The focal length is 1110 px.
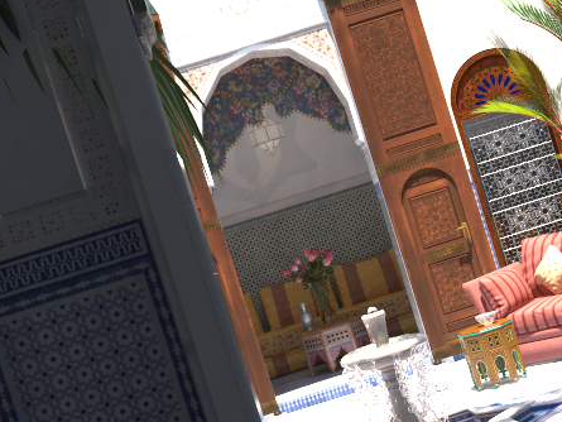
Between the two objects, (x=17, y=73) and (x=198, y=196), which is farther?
(x=198, y=196)

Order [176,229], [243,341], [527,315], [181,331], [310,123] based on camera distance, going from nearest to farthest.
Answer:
[176,229], [181,331], [527,315], [243,341], [310,123]

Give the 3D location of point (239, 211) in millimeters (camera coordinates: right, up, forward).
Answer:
(-361, -13, 9657)

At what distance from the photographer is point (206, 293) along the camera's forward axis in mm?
2422

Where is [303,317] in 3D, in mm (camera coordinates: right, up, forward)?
(171, -805, 8279)

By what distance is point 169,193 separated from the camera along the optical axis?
243cm

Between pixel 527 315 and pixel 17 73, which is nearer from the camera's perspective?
pixel 17 73

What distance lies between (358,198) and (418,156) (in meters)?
2.39

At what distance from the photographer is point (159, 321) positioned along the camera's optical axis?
2699 millimetres

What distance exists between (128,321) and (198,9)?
497 centimetres

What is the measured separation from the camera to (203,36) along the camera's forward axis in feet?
24.3

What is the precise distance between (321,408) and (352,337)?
1167 mm

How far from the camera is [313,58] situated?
7411 millimetres

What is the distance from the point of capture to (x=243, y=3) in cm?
742

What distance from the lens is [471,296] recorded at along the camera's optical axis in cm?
638

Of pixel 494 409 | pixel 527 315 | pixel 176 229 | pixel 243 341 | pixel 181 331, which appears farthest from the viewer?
pixel 243 341

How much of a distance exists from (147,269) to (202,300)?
1.07ft

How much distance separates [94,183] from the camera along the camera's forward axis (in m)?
2.71

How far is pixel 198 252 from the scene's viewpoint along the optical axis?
2422mm

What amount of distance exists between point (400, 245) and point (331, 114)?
1062 mm

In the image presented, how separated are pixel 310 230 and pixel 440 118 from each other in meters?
2.57

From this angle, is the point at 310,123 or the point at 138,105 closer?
the point at 138,105

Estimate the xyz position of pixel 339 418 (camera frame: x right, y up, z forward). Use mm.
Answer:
(342, -1223, 6427)
